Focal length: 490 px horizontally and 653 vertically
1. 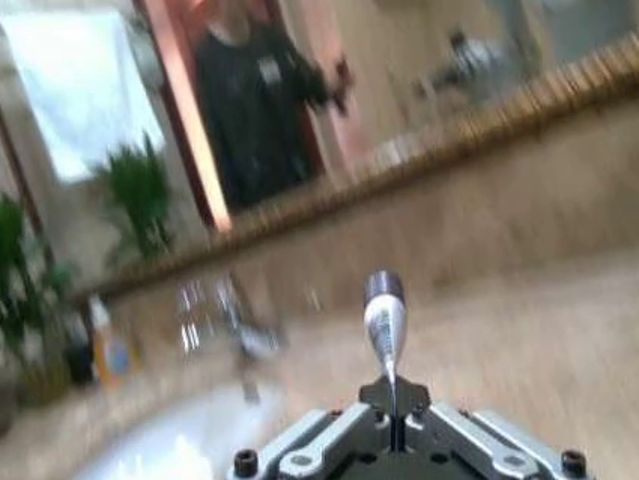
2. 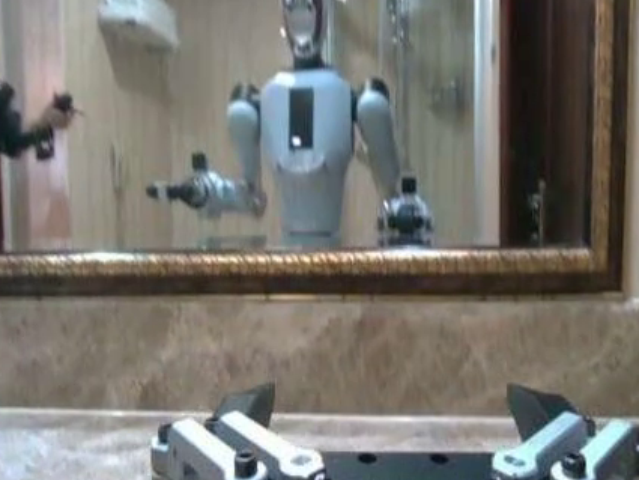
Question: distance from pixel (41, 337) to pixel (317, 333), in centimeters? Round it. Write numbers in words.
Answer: forty-two centimetres

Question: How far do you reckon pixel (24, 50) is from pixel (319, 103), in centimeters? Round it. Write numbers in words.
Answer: one hundred sixty-four centimetres

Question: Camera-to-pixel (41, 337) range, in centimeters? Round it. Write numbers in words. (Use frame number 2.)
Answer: seventy-seven centimetres

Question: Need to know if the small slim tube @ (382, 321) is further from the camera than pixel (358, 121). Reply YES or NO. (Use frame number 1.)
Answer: NO

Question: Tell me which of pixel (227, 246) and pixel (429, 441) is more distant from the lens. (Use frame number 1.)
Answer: pixel (227, 246)

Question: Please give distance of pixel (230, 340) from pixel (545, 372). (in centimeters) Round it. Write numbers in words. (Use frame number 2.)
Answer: forty-three centimetres

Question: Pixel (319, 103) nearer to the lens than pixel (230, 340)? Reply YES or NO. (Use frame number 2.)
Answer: NO

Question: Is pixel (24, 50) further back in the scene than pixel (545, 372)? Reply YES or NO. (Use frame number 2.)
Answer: YES

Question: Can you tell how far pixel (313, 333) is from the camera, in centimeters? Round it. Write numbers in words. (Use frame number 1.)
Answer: ninety centimetres

